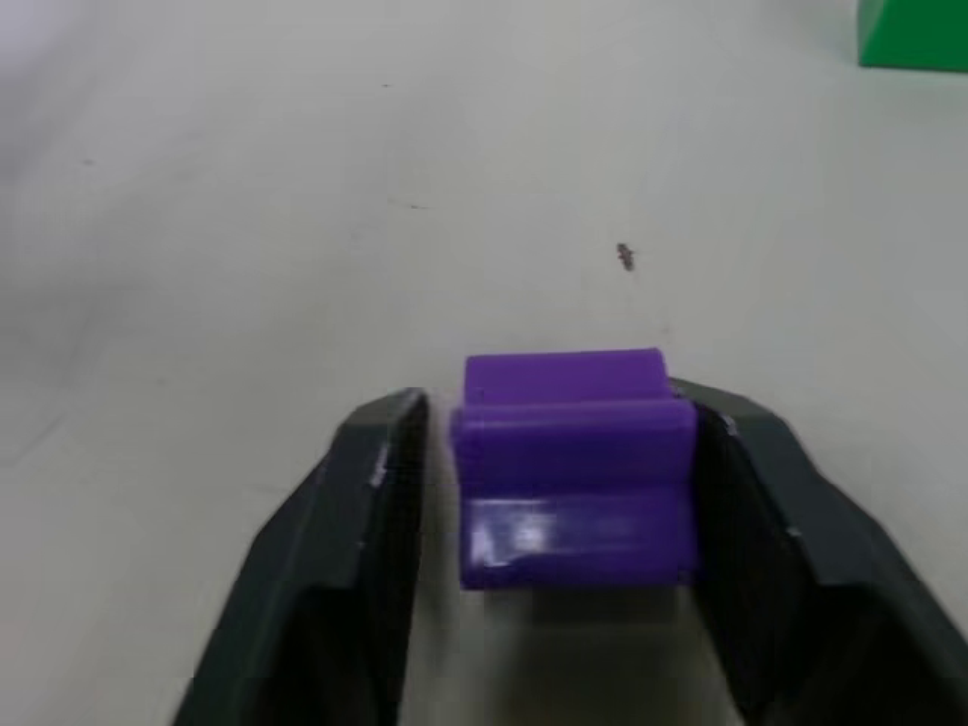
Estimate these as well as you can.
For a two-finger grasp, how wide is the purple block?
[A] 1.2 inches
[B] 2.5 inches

[A]

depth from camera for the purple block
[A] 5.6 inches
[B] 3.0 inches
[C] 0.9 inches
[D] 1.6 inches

[B]

